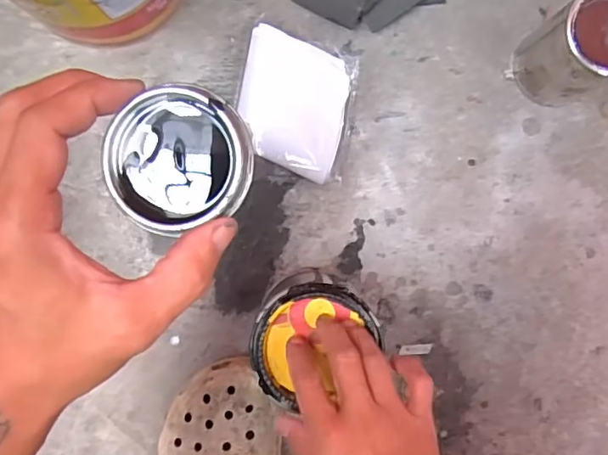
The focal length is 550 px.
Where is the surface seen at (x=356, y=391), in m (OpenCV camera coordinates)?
(0.034, 0.107, 0.358)

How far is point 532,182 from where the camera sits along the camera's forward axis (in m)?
0.520

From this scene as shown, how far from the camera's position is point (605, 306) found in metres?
0.526

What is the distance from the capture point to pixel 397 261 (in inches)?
20.63

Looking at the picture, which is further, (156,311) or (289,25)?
(289,25)

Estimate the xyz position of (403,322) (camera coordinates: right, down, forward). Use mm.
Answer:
(95, 91, 528)

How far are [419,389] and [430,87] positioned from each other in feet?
0.932

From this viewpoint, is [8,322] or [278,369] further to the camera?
[278,369]

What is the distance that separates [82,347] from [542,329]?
0.442 metres

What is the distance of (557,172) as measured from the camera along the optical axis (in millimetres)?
516

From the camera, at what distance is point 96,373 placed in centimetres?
22.5

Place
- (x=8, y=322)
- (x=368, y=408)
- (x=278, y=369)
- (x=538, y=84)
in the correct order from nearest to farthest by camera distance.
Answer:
(x=8, y=322) < (x=368, y=408) < (x=278, y=369) < (x=538, y=84)

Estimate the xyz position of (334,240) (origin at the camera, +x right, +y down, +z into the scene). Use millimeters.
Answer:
(29, 12, 524)

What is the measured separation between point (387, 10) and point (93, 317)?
40.1 cm

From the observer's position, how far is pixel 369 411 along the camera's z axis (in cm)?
35.3

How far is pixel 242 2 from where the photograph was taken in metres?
0.507

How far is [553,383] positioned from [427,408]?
0.226 metres

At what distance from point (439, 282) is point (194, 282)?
350 mm

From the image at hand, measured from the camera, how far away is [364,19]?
0.506 metres

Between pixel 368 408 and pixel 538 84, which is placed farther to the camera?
pixel 538 84

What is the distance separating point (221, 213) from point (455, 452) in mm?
419

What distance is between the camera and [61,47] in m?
0.508

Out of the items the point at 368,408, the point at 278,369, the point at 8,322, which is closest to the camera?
the point at 8,322
